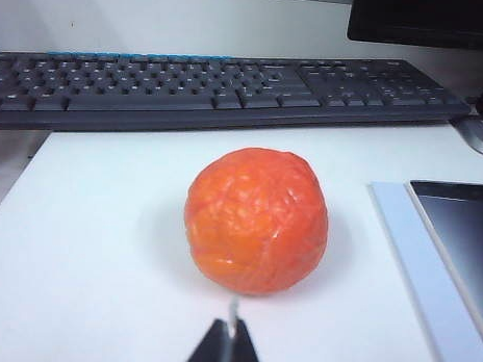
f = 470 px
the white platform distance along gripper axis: 130 millimeters
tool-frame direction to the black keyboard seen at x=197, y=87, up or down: Down
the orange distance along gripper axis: 109 millimeters
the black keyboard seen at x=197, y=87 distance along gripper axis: 332 millimeters
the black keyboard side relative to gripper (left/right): Left
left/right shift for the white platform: 92 millimeters to the left
